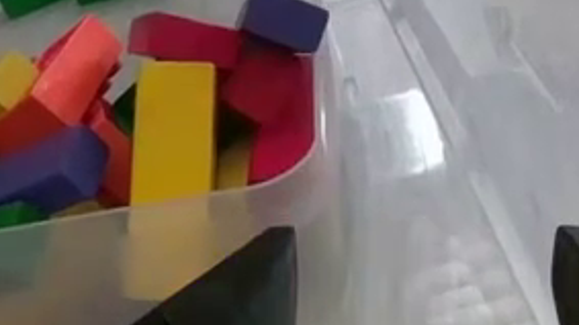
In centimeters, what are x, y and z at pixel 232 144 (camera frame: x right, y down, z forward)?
(-1.9, -0.6, 23.7)

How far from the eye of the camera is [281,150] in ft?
0.690

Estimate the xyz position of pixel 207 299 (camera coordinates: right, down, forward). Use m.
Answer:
(-0.009, 0.016, 0.080)

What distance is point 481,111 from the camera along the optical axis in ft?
0.947

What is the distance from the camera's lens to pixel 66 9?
0.501m

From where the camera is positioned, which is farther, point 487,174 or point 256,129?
point 487,174

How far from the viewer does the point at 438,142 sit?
0.920 feet

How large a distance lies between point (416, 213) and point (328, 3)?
0.194m

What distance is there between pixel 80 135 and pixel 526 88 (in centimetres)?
18.6

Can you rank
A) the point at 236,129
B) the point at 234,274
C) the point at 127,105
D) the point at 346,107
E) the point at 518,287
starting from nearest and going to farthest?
the point at 234,274 < the point at 518,287 < the point at 236,129 < the point at 127,105 < the point at 346,107

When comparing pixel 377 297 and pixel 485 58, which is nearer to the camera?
pixel 377 297

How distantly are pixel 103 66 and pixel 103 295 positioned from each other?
0.105 m

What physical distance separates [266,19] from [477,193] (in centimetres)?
10.4

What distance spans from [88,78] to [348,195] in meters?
0.111

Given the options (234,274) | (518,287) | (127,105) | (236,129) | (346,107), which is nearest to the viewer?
(234,274)

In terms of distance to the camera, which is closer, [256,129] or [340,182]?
[256,129]

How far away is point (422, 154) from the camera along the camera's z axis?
0.277m

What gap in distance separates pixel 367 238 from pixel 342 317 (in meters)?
0.036

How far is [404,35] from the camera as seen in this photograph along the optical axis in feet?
1.160

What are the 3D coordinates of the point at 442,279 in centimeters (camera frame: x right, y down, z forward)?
(5.2, 3.9, 22.4)

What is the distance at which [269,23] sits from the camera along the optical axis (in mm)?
214

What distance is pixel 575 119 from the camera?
268mm

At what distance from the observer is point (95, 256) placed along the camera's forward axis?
8.05 inches
